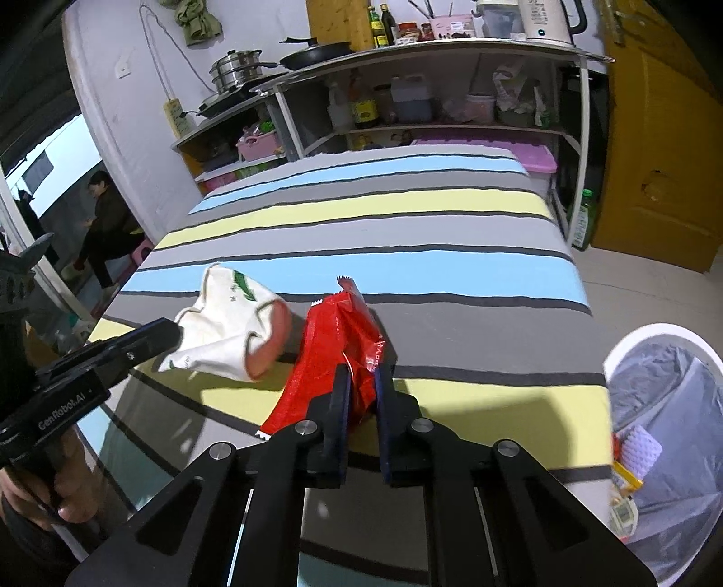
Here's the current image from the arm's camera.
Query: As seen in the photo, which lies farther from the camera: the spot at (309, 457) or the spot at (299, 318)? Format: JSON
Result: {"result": "spot at (299, 318)"}
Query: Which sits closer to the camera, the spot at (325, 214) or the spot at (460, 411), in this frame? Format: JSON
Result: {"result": "spot at (460, 411)"}
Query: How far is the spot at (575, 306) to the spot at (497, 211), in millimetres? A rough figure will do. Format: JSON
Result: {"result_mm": 115}
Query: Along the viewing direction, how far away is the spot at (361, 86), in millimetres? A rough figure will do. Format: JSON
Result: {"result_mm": 894}
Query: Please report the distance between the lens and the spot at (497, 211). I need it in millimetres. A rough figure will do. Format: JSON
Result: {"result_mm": 215}
